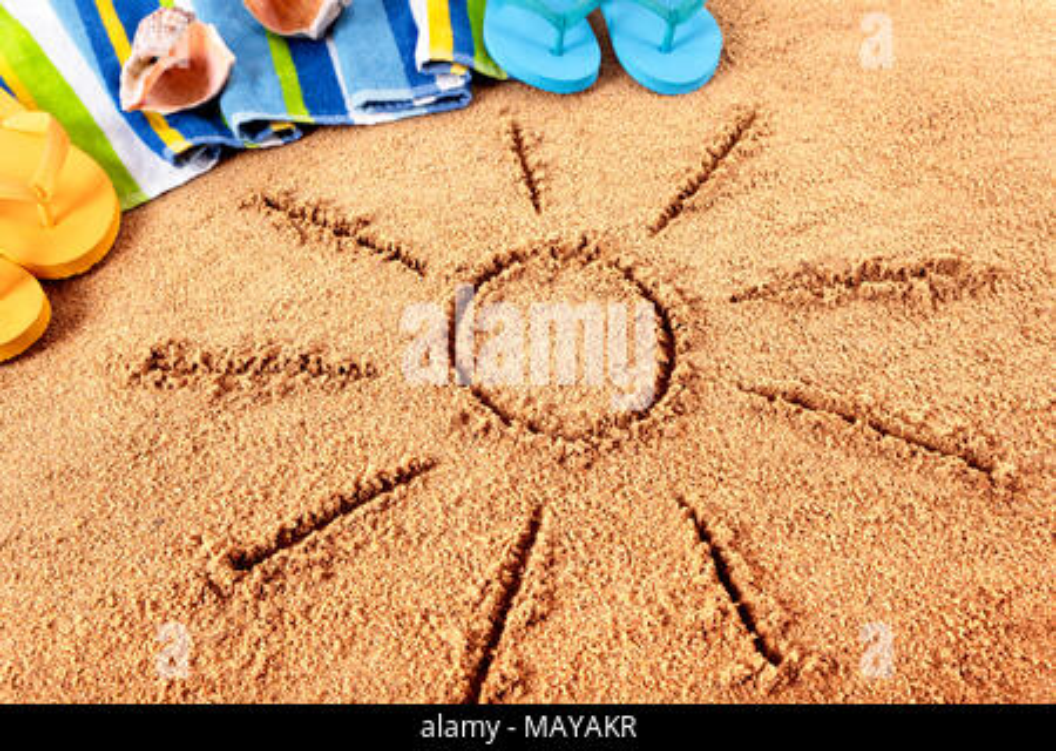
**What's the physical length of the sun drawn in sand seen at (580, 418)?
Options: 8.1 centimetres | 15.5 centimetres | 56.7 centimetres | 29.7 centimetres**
56.7 centimetres

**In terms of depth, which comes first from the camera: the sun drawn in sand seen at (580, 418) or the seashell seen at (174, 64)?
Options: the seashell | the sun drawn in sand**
the sun drawn in sand

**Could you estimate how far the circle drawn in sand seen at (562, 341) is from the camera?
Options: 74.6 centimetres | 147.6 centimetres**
74.6 centimetres

